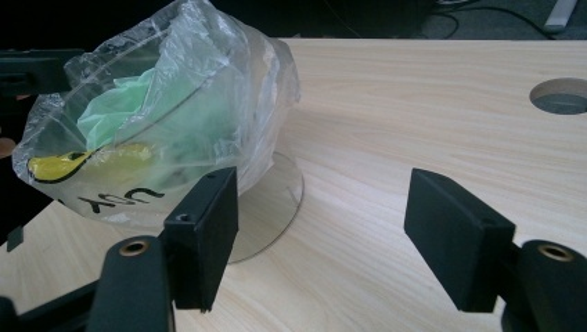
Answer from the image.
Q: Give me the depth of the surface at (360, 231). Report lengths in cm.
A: About 25.0cm from the camera.
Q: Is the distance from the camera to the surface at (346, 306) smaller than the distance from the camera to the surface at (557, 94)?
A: Yes.
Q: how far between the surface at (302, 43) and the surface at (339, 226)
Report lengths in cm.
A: They're about 36.3cm apart.
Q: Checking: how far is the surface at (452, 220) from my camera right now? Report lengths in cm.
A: Approximately 7.8cm.
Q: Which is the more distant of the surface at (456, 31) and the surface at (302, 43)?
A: I'd go with the surface at (456, 31).
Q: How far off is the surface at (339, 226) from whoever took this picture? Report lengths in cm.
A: Its depth is about 26.0cm.
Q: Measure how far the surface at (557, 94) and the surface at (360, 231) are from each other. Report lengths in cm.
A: Estimated: 22.2cm.
